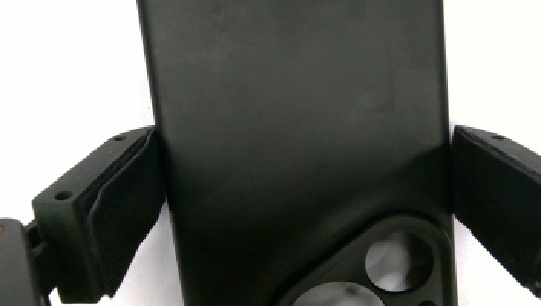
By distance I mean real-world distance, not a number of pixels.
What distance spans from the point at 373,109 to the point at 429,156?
19mm

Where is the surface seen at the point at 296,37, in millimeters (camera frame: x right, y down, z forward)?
(6, -27, 78)

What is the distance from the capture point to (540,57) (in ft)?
0.300

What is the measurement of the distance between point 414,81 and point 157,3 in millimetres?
64

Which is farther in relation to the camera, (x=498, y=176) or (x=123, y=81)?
(x=123, y=81)

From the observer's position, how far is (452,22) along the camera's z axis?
91 millimetres

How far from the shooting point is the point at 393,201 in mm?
84

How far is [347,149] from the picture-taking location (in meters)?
0.082

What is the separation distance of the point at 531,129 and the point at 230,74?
89 millimetres

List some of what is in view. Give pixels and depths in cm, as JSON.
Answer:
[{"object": "phone case", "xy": [296, 130], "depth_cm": 8.1}]

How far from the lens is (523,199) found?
62 millimetres

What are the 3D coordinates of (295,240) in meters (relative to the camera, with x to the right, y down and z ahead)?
(0.006, 0.022, 0.085)

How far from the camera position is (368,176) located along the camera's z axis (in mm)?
83

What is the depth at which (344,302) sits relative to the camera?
9.9 cm

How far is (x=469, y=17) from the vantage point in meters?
0.090

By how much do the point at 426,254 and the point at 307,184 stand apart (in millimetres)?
39
